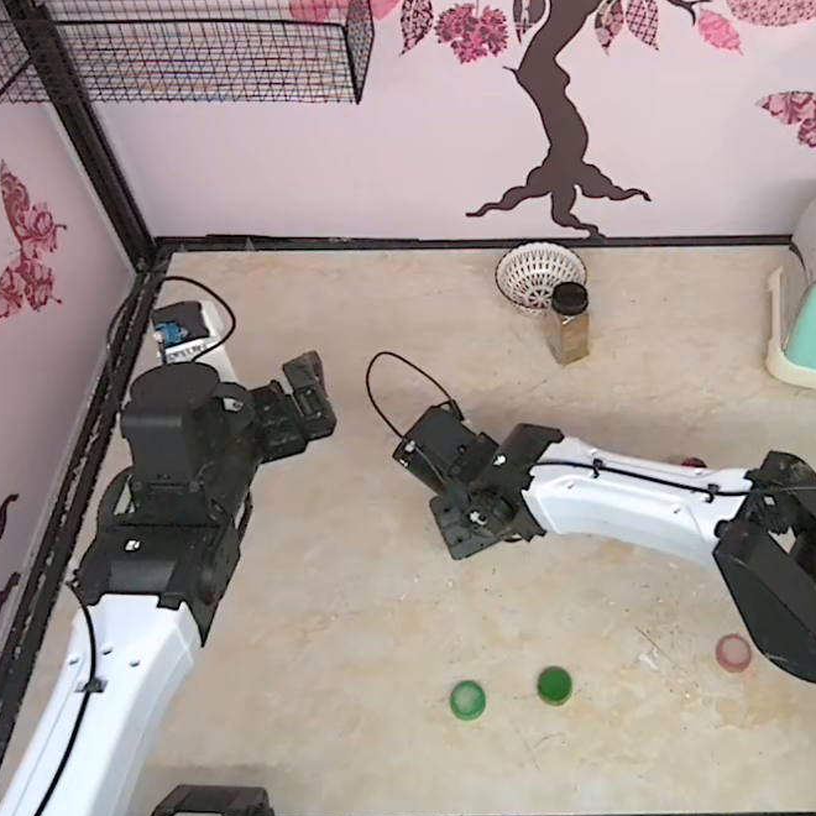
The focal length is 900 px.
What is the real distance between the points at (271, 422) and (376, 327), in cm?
45.8
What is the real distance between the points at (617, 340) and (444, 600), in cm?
39.1
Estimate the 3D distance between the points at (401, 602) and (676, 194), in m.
0.652
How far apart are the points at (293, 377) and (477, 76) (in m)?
0.518
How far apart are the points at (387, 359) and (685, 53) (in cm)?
52.1
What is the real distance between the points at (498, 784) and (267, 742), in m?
0.218
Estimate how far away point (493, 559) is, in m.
0.947
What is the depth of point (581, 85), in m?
1.099
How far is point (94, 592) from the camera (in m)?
0.531
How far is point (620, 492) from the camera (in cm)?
63.5
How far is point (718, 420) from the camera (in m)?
1.054
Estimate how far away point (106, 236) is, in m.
1.198
